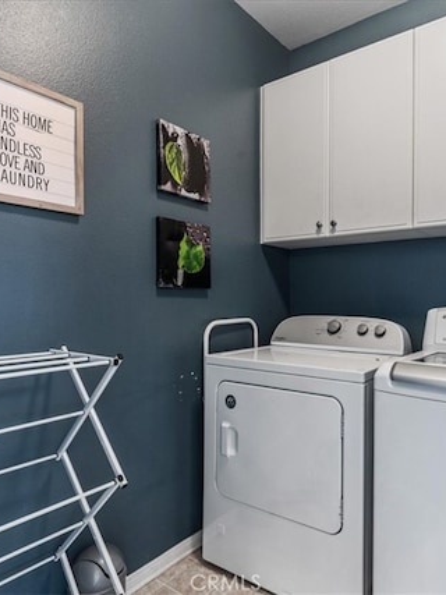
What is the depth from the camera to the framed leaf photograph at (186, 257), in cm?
180.7
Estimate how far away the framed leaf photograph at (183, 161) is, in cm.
181.1
